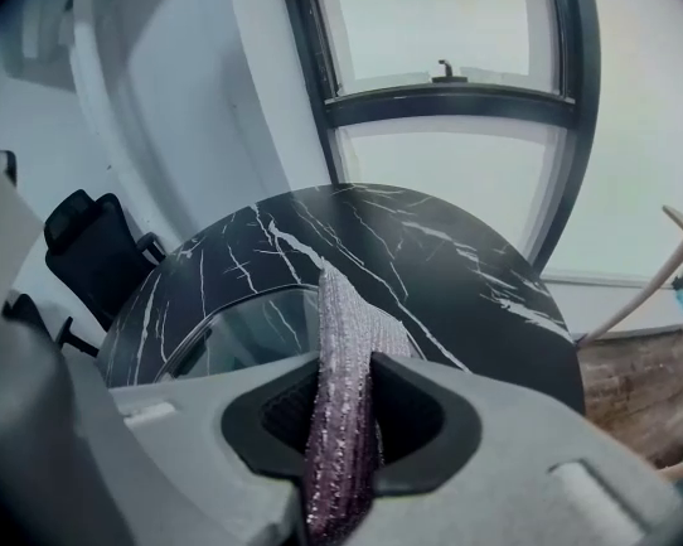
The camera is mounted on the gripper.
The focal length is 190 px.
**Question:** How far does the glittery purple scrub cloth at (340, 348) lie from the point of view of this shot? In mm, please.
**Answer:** 90 millimeters

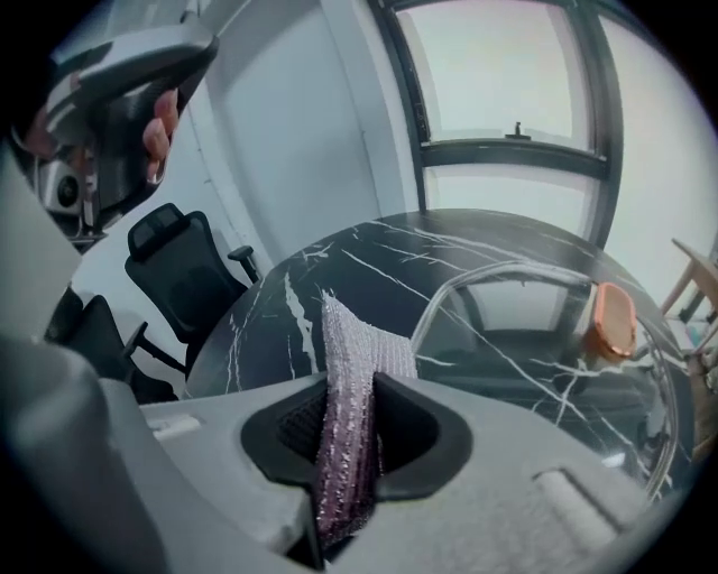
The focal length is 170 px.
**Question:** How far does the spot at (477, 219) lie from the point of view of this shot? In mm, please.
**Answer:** 361 millimeters

